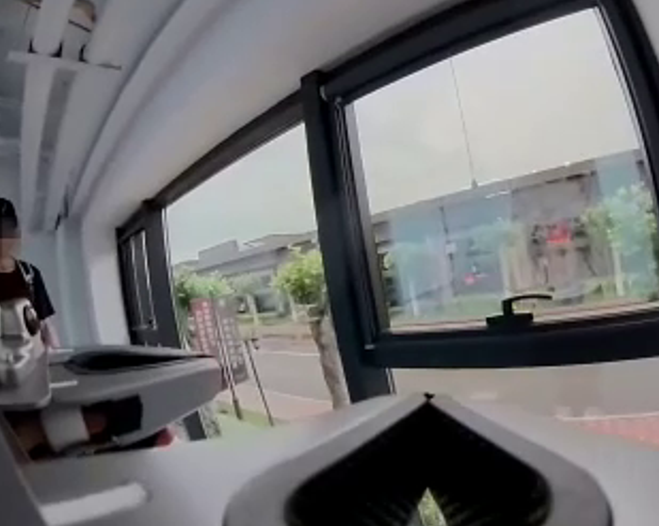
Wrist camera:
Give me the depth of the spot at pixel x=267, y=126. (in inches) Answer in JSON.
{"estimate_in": 48.5}

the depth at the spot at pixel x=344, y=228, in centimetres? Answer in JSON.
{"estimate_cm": 94.6}

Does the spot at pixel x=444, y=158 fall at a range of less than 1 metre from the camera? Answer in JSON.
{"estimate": true}

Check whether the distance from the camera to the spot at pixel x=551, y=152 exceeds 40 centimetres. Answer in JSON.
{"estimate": true}

